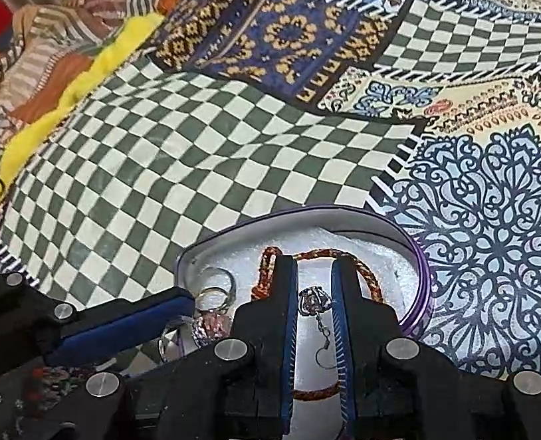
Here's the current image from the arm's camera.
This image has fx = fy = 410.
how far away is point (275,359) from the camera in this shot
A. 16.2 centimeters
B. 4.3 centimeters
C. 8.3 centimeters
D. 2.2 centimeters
C

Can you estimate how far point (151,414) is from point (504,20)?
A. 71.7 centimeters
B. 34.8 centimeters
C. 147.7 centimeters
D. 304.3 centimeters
B

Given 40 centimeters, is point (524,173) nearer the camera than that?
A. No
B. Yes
B

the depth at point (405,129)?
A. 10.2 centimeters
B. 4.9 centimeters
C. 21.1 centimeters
C

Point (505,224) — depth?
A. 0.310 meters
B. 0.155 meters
B

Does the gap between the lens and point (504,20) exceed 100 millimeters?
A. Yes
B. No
A

